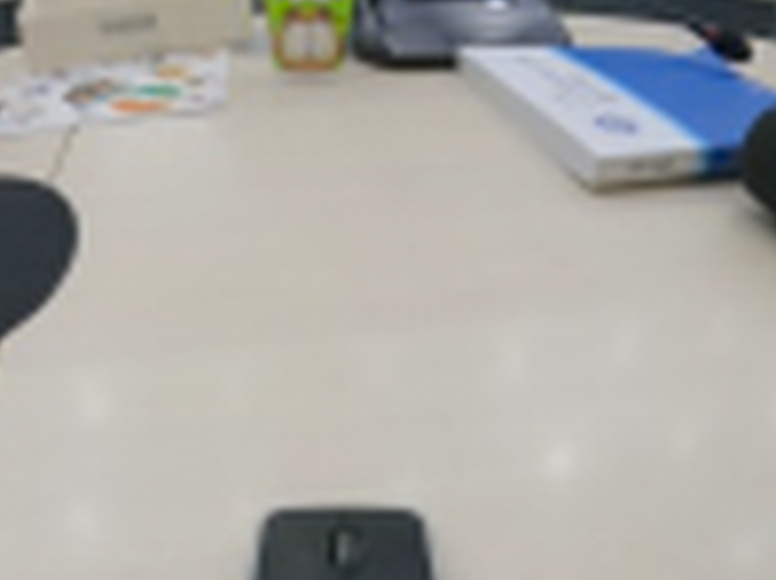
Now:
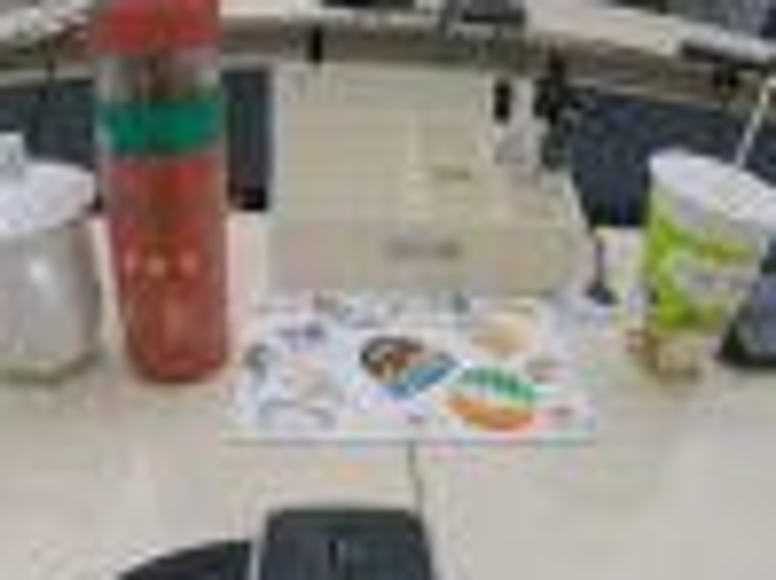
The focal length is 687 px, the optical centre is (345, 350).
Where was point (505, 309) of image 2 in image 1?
[193, 57]
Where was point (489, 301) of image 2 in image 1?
[183, 54]
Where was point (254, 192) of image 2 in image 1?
hidden
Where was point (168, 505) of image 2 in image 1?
out of view
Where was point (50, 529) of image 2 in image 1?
out of view
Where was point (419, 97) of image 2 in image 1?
out of view
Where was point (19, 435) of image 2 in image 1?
out of view
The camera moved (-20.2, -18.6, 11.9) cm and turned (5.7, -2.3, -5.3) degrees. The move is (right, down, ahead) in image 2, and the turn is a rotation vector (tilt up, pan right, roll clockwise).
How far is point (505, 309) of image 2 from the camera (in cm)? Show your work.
Match in image 1: (193, 57)
Lens distortion: too large to triangulate
Depth by eye: about 47.3 cm
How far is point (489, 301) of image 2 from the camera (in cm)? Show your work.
Match in image 1: (183, 54)
Lens distortion: too large to triangulate
Depth by eye: about 48.0 cm
